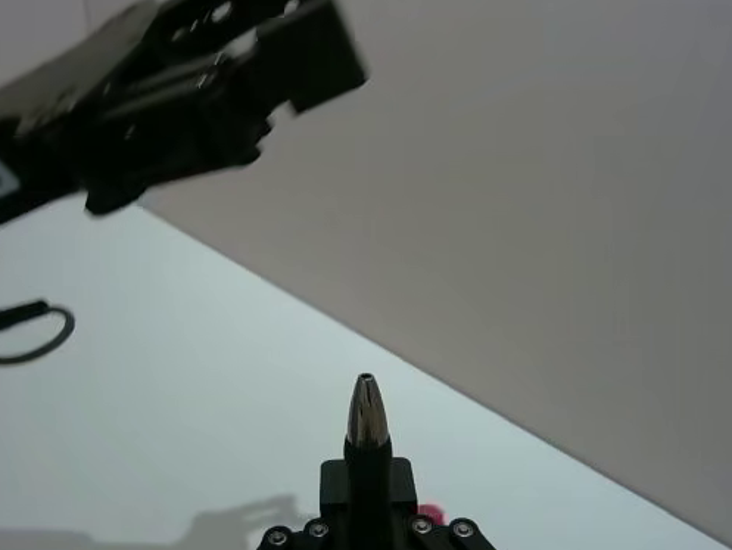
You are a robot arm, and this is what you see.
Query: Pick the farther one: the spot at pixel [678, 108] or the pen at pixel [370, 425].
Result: The spot at pixel [678, 108]
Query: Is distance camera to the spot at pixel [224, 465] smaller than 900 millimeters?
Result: Yes
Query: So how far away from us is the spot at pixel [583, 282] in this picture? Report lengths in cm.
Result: 41.6 centimeters
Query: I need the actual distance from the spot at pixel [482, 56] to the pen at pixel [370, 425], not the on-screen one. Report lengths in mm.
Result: 333 millimeters
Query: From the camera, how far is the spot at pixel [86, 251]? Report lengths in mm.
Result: 655 millimeters
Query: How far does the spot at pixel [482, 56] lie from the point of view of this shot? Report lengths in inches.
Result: 16.2 inches
